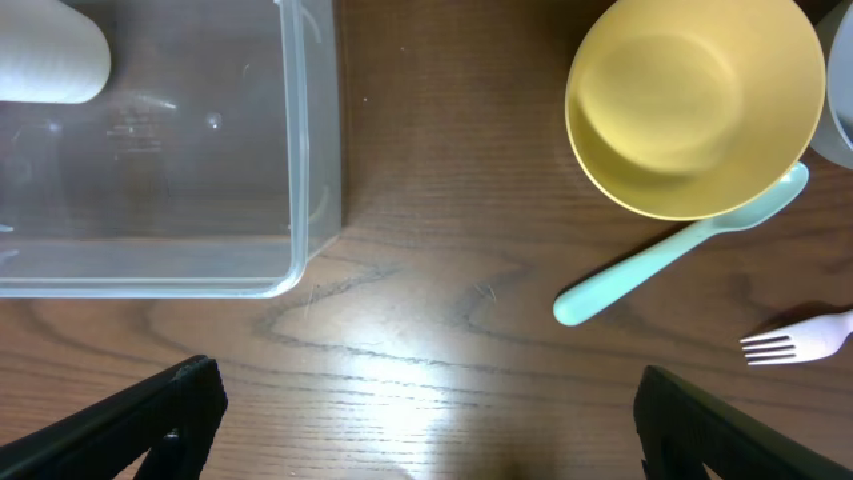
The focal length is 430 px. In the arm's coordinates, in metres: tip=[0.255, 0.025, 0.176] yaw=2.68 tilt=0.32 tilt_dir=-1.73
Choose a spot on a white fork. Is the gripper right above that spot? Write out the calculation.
White fork: pixel (807, 340)
Where the gripper would land: (453, 257)
Gap right in the image ≈ 0.211 m
Gap up in the image ≈ -0.046 m
Image right, in the arm's axes = (cos(yaw), sin(yaw)) = (cos(2.68), sin(2.68)) = (-0.895, 0.445)
Image up, in the arm's axes = (-sin(yaw), cos(yaw)) = (-0.445, -0.895)
Move = gap right × image right + gap up × image up = 0.211 × (-0.895, 0.445) + (-0.046) × (-0.445, -0.895) = (-0.168, 0.135) m
New position = tip + move = (0.255, 0.025) + (-0.168, 0.135) = (0.087, 0.160) m
Distance to move = √((-0.168)² + 0.135²) = 0.216 m
Lined up (within 0.02 m)? 0.216 ≥ 0.02, so no
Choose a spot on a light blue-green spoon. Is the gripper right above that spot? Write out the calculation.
Light blue-green spoon: pixel (603, 288)
Where the gripper would land: (453, 257)
Gap right in the image ≈ 0.093 m
Gap up in the image ≈ -0.018 m
Image right, in the arm's axes = (cos(yaw), sin(yaw)) = (cos(2.68), sin(2.68)) = (-0.895, 0.445)
Image up, in the arm's axes = (-sin(yaw), cos(yaw)) = (-0.445, -0.895)
Move = gap right × image right + gap up × image up = 0.093 × (-0.895, 0.445) + (-0.018) × (-0.445, -0.895) = (-0.075, 0.057) m
New position = tip + move = (0.255, 0.025) + (-0.075, 0.057) = (0.180, 0.082) m
Distance to move = √((-0.075)² + 0.057²) = 0.094 m
Lined up (within 0.02 m)? 0.094 ≥ 0.02, so no
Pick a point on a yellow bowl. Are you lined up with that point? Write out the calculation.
Yellow bowl: pixel (697, 78)
Where the gripper would land: (453, 257)
Gap right in the image ≈ 0.138 m
Gap up in the image ≈ 0.108 m
Image right, in the arm's axes = (cos(yaw), sin(yaw)) = (cos(2.68), sin(2.68)) = (-0.895, 0.445)
Image up, in the arm's axes = (-sin(yaw), cos(yaw)) = (-0.445, -0.895)
Move = gap right × image right + gap up × image up = 0.138 × (-0.895, 0.445) + 0.108 × (-0.445, -0.895) = (-0.172, -0.035) m
New position = tip + move = (0.255, 0.025) + (-0.172, -0.035) = (0.083, -0.010) m
Distance to move = √((-0.172)² + (-0.035)²) = 0.176 m
Lined up (within 0.02 m)? 0.176 ≥ 0.02, so no
